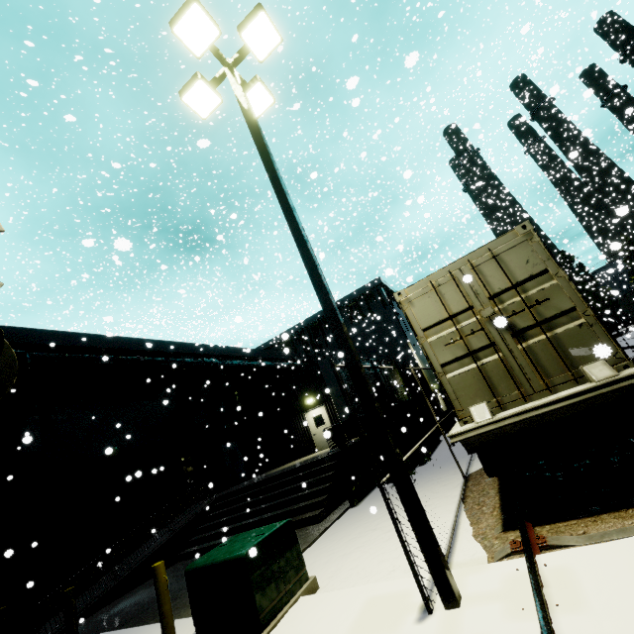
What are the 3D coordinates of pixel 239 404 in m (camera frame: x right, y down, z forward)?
(-5.57, 6.28, 22.72)

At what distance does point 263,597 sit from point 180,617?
3297 mm

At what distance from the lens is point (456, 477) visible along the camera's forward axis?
8836 millimetres

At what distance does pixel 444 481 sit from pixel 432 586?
552 cm

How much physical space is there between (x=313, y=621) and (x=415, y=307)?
16.5 ft

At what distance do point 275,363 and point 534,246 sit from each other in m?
23.6

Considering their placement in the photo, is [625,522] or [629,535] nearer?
[629,535]

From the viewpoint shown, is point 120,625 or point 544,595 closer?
point 544,595

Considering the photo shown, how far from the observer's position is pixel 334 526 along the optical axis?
8.84 meters

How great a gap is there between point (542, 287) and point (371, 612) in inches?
206

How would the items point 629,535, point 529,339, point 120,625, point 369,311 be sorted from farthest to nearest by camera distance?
point 369,311 → point 120,625 → point 529,339 → point 629,535

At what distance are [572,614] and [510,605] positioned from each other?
55 centimetres

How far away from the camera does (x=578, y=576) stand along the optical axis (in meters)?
3.17

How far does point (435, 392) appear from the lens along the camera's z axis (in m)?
29.4

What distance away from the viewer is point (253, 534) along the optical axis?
5.61 metres

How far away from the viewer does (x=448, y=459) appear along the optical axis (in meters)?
11.5

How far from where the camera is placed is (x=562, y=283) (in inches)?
198

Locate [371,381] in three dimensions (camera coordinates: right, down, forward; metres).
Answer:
(4.28, 5.05, 24.69)

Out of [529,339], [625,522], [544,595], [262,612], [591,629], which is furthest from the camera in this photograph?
[529,339]

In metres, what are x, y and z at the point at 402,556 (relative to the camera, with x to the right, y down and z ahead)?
(1.47, 4.11, 5.45)

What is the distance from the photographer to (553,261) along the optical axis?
16.8 ft

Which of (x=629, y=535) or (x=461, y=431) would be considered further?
(x=461, y=431)

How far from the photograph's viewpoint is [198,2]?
5.66 m
